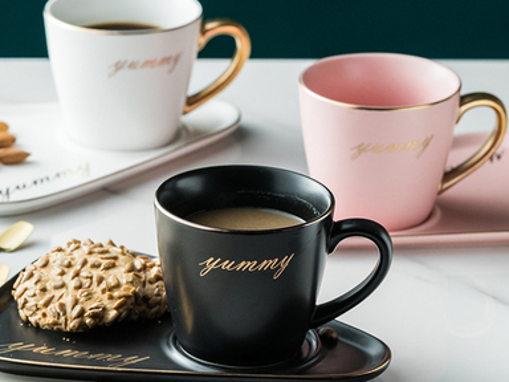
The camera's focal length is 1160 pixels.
How long is the round oat cookie in actual size? Report lengths in m. Digits only. Answer: 0.071
Does the black coffee cup at 253,264 measure less than 0.14 m from side to side? Answer: Yes
For this image, determine the depth of the white coffee cup at 131,63. Report lengths in m. Digits only. Answer: 0.721
distance from camera to the round oat cookie? Report lengths in m. Digits only. Answer: 0.546
how far apart the round oat cookie at 89,287 and the black rectangular saucer at 159,352
Report lengths in m. Digits only. Answer: 0.046
